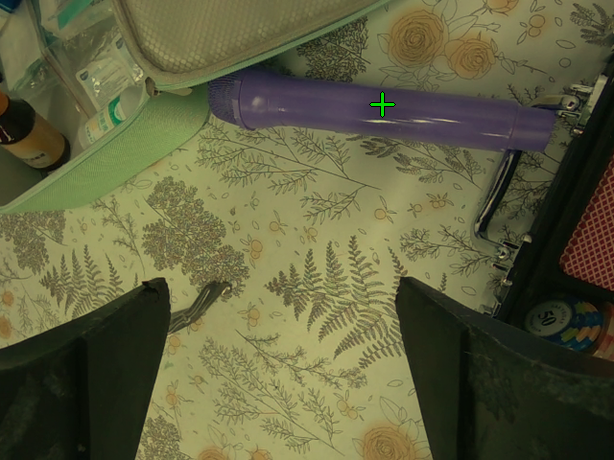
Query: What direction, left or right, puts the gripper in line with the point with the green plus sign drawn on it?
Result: Right.
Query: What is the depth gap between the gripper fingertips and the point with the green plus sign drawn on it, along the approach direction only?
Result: Approximately 157 mm.
